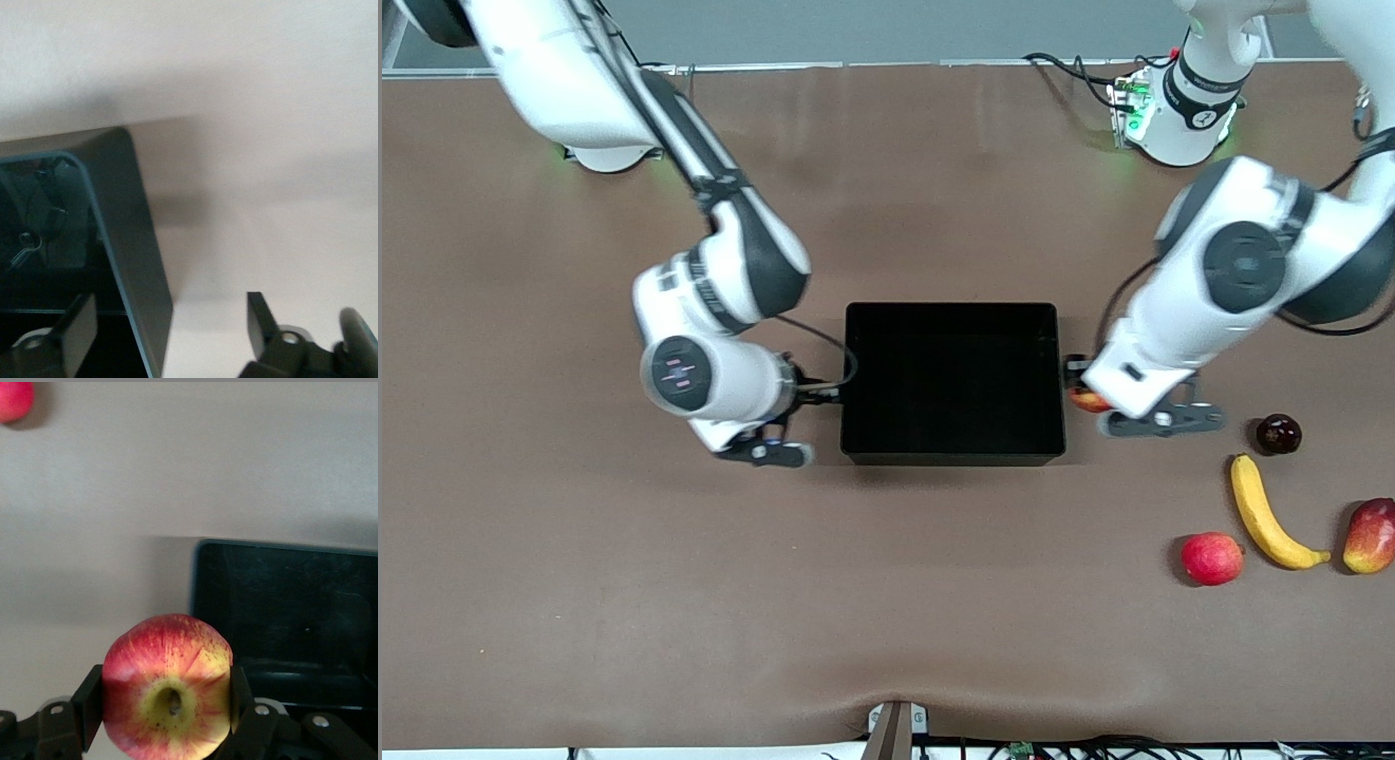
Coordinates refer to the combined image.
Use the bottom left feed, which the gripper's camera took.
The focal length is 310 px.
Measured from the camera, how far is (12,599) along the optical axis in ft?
1.264

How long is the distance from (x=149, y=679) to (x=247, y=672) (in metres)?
0.298

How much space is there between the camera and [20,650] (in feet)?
1.313

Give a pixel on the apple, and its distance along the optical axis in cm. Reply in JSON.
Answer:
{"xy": [169, 670], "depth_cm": 13.5}

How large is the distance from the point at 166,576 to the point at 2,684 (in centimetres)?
27.3

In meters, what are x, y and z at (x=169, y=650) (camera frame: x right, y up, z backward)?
(-0.009, -0.036, -0.138)

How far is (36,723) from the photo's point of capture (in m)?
0.105

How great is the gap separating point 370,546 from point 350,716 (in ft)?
0.733

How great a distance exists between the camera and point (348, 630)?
392mm

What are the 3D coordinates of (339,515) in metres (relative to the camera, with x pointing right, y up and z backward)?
(0.179, 0.066, -0.363)

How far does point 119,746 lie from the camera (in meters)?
0.139

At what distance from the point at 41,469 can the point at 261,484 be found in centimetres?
25.6

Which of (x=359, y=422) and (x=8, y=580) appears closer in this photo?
(x=359, y=422)

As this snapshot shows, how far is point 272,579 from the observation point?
1.237 feet

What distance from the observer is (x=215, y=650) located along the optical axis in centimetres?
14.7

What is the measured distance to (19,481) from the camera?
35.5 centimetres
